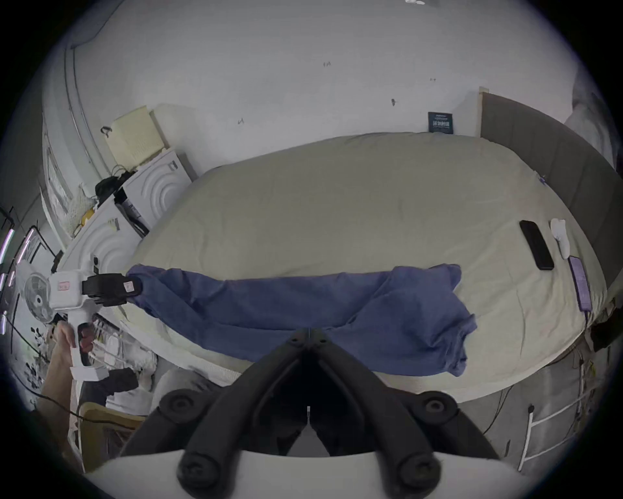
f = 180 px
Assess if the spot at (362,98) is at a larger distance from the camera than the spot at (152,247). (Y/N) Y
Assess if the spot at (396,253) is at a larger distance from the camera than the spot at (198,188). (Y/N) N
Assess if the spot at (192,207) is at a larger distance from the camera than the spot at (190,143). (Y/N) N
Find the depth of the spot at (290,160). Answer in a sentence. The camera sees the spot at (290,160) at a depth of 0.828 meters.
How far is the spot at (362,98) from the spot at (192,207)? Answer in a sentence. The straight-line distance between the spot at (362,98) and the spot at (192,207) is 1.107 meters.
